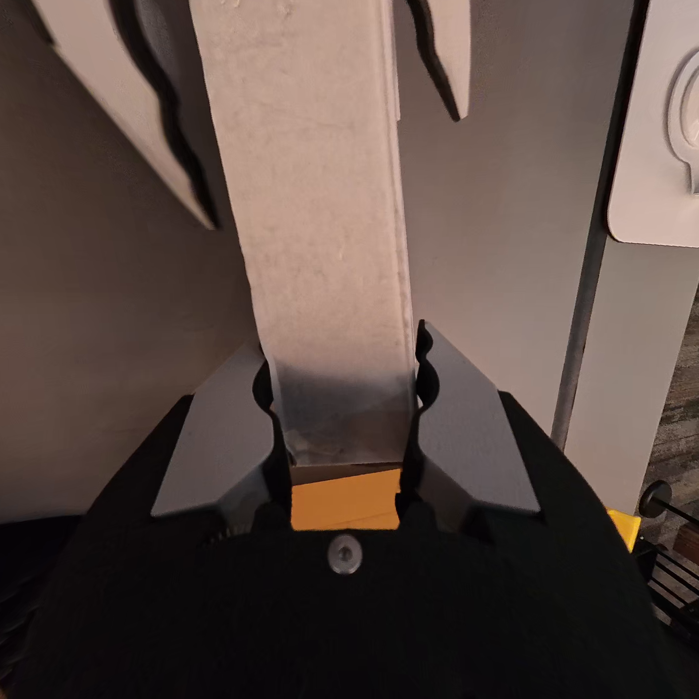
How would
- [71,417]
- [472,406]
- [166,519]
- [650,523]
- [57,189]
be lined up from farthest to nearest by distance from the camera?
1. [650,523]
2. [71,417]
3. [57,189]
4. [472,406]
5. [166,519]

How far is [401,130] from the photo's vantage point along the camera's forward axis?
7.59 inches

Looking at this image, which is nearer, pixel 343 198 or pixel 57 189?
pixel 343 198

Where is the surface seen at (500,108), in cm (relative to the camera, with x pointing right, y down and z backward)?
(10.8, -17.2, -21.0)

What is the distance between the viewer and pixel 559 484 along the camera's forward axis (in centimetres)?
6.5

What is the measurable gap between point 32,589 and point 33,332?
0.150m

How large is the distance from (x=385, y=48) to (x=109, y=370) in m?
0.202

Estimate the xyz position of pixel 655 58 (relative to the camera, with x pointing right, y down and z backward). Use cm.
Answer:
(24.5, -23.3, -23.4)

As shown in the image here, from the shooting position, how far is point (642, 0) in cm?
22.4

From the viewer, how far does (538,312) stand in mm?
263

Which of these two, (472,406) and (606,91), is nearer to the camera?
(472,406)

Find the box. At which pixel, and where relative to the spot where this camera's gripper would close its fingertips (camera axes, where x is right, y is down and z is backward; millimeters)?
(314, 189), offset (-9, -35, 65)

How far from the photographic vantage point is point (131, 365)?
17.7 cm

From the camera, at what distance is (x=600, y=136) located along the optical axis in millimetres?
240

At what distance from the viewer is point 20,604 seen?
6.68 inches

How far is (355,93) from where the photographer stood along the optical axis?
0.080 m

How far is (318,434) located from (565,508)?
0.251 feet

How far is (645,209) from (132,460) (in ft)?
1.344
